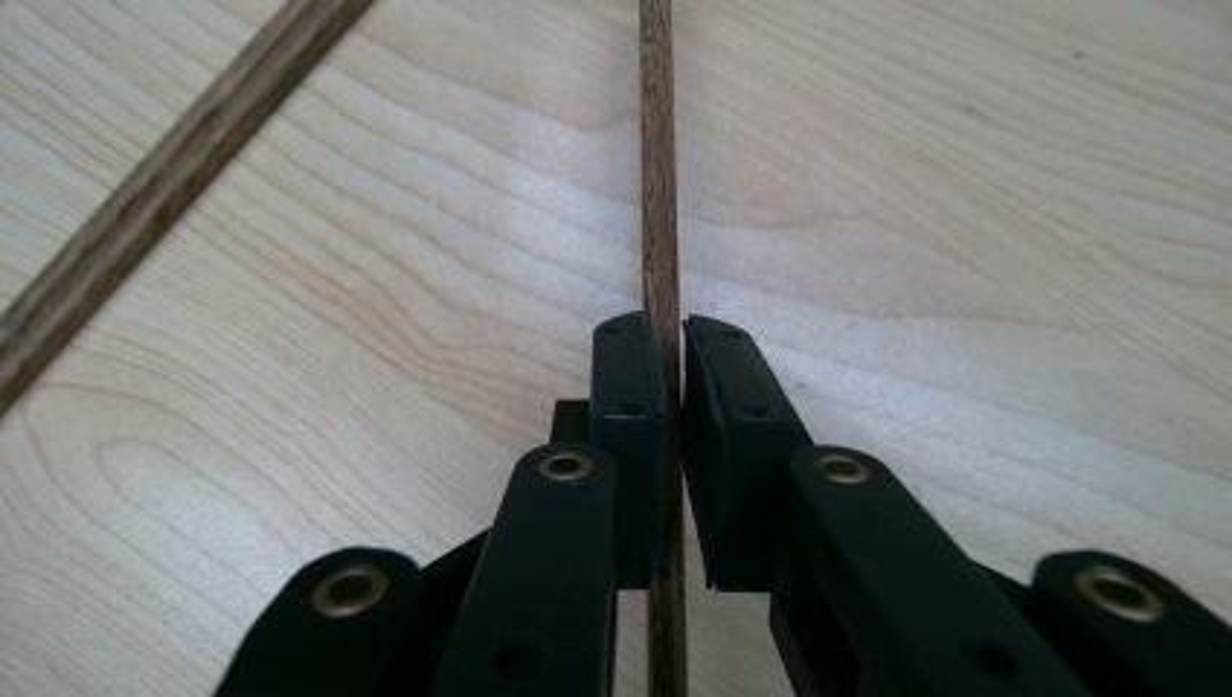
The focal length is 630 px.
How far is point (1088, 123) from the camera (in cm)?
15.6
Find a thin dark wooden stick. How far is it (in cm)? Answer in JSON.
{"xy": [56, 303], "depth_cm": 13.7}
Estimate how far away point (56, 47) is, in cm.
16.0
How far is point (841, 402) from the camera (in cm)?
13.5
